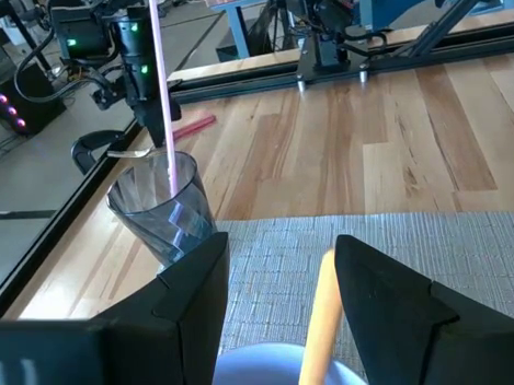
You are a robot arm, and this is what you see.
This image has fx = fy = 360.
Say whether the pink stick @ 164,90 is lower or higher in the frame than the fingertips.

higher

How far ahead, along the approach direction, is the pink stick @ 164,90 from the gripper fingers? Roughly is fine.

0.28 meters

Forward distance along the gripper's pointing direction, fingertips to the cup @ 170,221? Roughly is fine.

0.20 meters

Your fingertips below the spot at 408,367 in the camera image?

no

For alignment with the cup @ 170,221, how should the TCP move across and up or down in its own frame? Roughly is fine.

left: 0.09 meters, then down: 0.08 meters

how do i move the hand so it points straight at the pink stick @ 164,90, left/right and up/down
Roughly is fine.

left: 0.11 meters, then up: 0.03 meters

